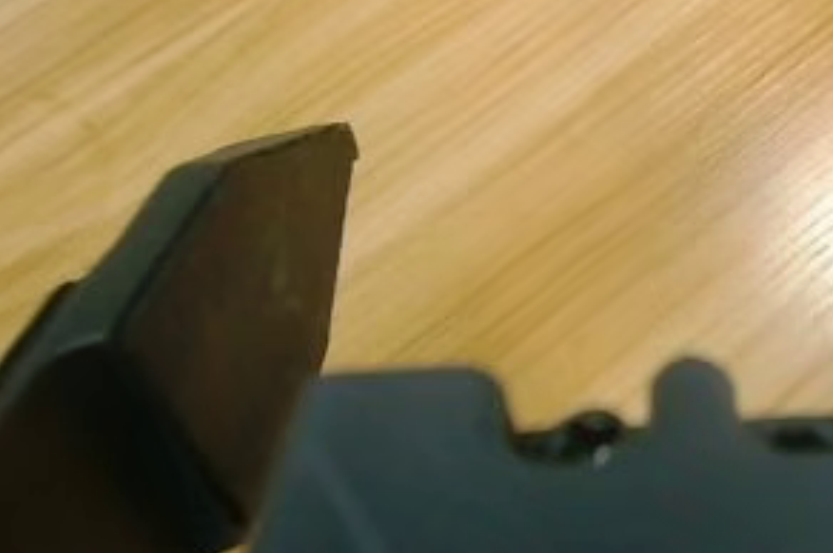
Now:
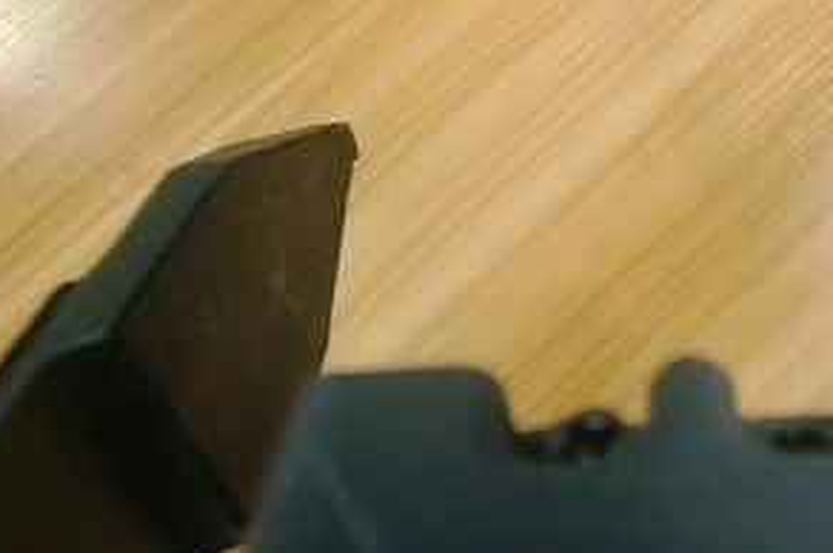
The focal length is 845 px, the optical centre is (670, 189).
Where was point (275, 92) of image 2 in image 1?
[207, 36]
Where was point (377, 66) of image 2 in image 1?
[315, 22]
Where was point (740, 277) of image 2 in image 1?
[650, 259]
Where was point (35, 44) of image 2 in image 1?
out of view
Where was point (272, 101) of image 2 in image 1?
[203, 44]
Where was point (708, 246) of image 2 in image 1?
[624, 227]
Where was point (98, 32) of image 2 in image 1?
out of view
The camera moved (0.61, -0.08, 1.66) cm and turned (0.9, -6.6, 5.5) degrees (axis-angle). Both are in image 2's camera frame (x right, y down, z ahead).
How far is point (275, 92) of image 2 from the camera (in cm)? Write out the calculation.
In image 1: (207, 36)
Lens distortion: small
Without the rotation = (207, 36) rotated by (-0.9, 6.6, -5.5) degrees = (316, 96)
Disparity in x = 316 - 275 = 41 px
Pixels from centre = 316 - 670 = -354 px
Depth = (focal length · move right - pixels from centre · move ahead) / disparity = (845 · 0.61 - (-354) · 1.66) / 41 = (515.45 - (-587.64)) / 41 = 1103.09 / 41 = 26.9 cm
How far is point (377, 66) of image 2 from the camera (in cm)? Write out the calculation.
In image 1: (315, 22)
Lens distortion: small
Without the rotation = (315, 22) rotated by (-0.9, 6.6, -5.5) degrees = (412, 71)
Disparity in x = 412 - 377 = 35 px
Pixels from centre = 412 - 670 = -258 px
Depth = (focal length · move right - pixels from centre · move ahead) / disparity = (845 · 0.61 - (-258) · 1.66) / 35 = (515.45 - (-428.28)) / 35 = 943.73 / 35 = 27.0 cm
